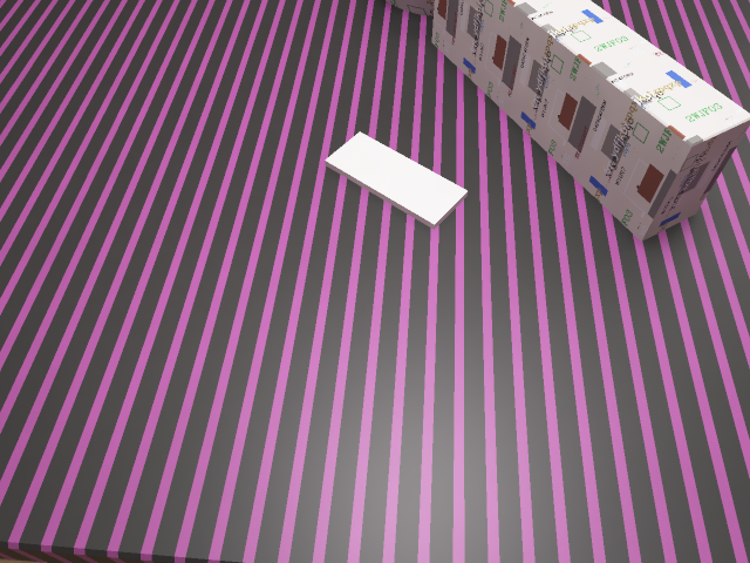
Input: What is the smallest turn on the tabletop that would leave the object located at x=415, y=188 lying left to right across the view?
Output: ~39°
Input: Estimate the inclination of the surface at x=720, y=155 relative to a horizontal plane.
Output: ~90°
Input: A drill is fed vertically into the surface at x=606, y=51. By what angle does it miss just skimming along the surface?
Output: ~90°
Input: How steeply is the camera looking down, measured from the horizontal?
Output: ~54°
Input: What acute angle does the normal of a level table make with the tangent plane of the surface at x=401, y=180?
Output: ~90°
